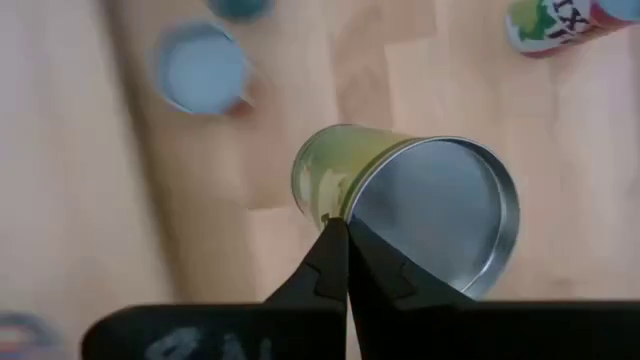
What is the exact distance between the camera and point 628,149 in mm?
278

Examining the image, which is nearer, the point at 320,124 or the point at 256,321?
the point at 256,321

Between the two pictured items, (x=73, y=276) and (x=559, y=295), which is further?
(x=559, y=295)

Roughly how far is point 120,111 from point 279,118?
119 mm

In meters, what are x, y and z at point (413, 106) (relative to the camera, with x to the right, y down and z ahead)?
(0.081, -0.062, 0.276)

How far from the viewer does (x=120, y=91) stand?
0.772 feet

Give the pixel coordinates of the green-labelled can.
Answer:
(400, 204)

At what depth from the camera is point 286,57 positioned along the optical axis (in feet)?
0.90

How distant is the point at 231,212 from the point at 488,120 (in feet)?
0.78

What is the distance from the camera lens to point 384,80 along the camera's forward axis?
275 millimetres

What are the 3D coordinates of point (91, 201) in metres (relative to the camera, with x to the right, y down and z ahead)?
(-0.168, 0.016, 0.236)

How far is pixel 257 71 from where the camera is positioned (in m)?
0.27

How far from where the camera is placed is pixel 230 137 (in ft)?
0.91

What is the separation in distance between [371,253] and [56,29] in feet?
0.92

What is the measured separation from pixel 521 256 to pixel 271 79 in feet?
0.88

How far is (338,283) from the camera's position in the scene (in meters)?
0.06

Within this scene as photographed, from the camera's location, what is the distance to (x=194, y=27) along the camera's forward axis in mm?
219

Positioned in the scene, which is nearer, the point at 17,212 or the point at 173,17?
the point at 17,212
